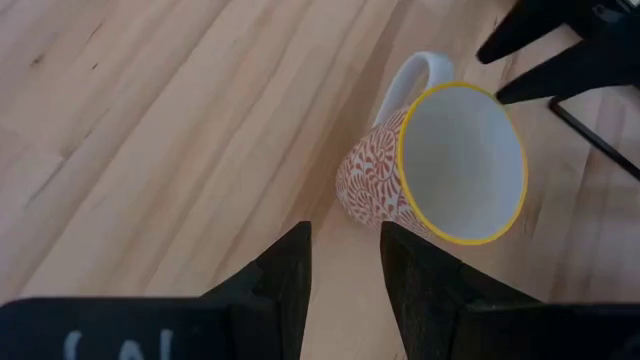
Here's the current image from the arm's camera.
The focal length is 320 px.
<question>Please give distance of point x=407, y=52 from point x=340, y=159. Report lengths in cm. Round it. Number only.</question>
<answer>13</answer>
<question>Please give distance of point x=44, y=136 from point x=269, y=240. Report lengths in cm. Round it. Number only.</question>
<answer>15</answer>
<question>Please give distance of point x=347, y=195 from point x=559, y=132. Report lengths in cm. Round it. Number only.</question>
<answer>29</answer>
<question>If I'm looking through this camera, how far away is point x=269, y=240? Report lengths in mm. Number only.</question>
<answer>234</answer>
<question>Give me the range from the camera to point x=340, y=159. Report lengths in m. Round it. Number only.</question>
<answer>0.26</answer>
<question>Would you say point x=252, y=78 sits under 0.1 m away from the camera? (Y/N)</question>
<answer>N</answer>
